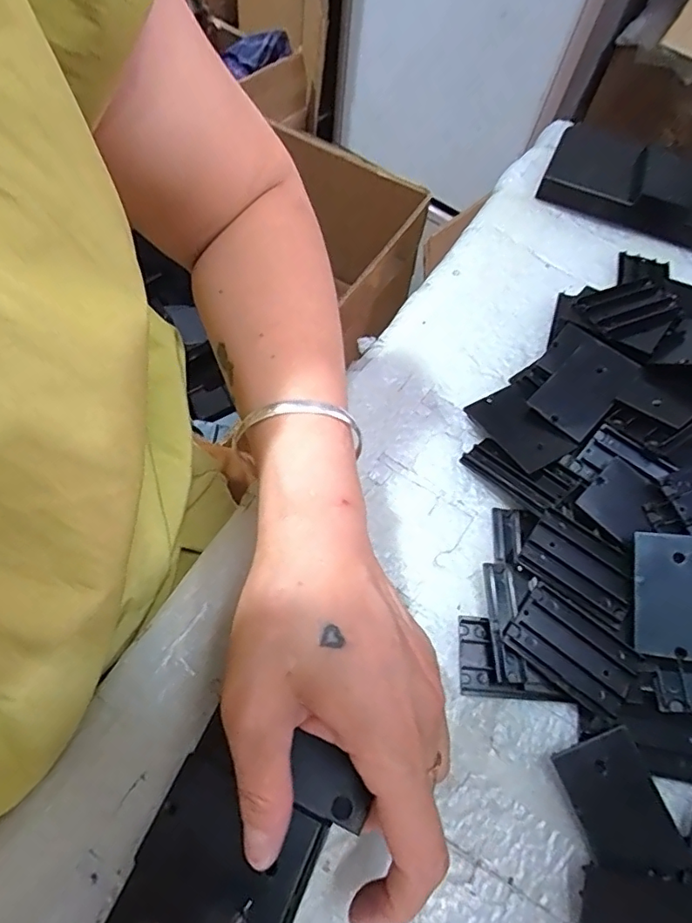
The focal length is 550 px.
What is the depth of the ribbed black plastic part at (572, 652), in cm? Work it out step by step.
Edge pixels: (518, 611), (637, 699)
Physical span ≈ 6.7 cm
Span in pixels = √((637 − 518)² + (699 − 611)²) = 148 px
Distance from the camera = focal length × physical span / span in pixels = 550 × 6.7 / 148 = 24.9 cm
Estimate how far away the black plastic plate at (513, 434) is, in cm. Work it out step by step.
Edge pixels: (488, 396), (552, 463)
Physical span ≈ 5.2 cm
Span in pixels = √((552 − 488)² + (463 − 396)²) = 93 px
Distance from the camera = focal length × physical span / span in pixels = 550 × 5.2 / 93 = 30.8 cm
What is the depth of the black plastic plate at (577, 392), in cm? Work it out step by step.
Edge pixels: (606, 345), (554, 426)
Physical span ≈ 5.5 cm
Span in pixels = √((606 − 554)² + (426 − 345)²) = 96 px
Distance from the camera = focal length × physical span / span in pixels = 550 × 5.5 / 96 = 31.5 cm
